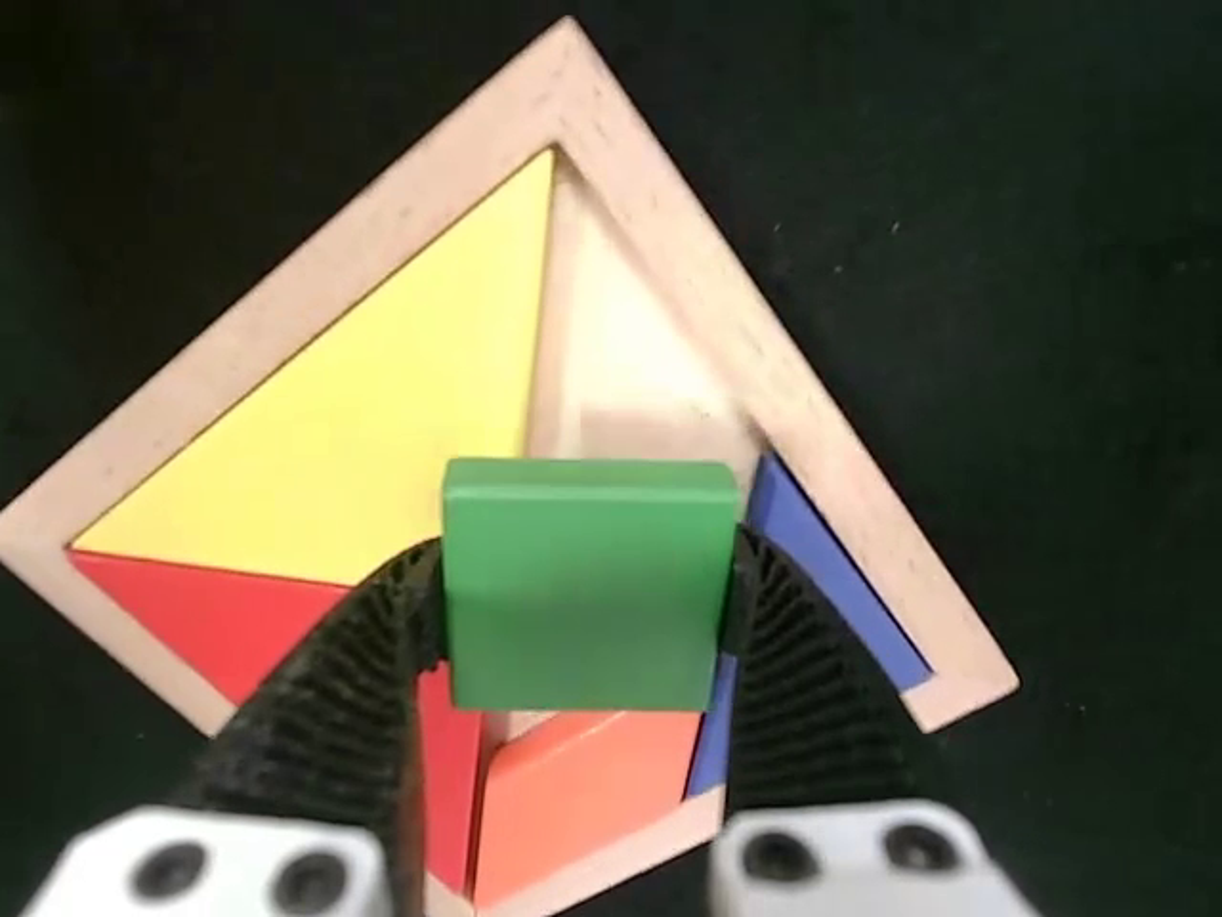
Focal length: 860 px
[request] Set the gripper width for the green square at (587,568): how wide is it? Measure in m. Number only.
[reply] 0.039
